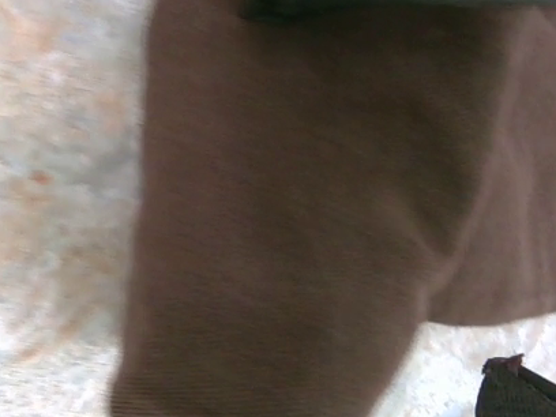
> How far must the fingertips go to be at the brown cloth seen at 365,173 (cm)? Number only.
7.1
